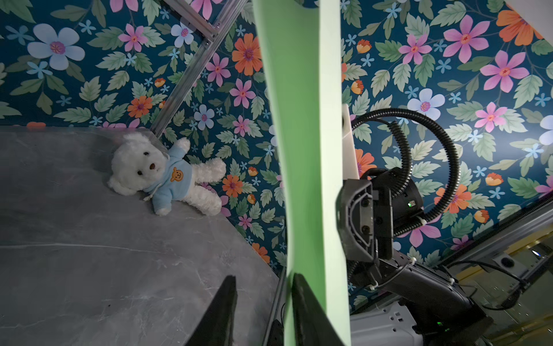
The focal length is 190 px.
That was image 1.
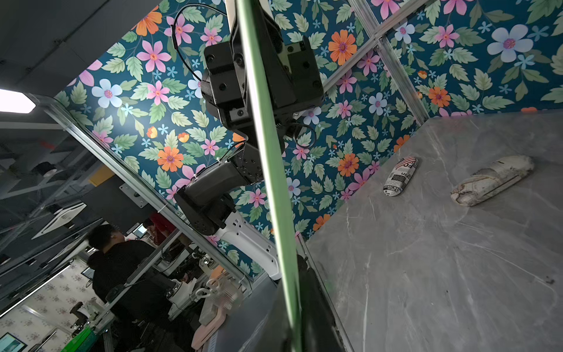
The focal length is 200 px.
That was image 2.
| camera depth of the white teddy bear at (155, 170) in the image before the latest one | 49 cm |
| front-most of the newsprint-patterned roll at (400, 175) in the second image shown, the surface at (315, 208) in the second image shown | the newsprint-patterned roll at (400, 175) in the second image shown |
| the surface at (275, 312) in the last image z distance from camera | 7 cm |
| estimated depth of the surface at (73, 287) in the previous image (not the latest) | 32 cm |
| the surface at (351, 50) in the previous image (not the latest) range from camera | 57 cm |
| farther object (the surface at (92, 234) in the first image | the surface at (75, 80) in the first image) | the surface at (75, 80) in the first image |
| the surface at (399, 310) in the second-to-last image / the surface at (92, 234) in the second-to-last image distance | 63 cm |
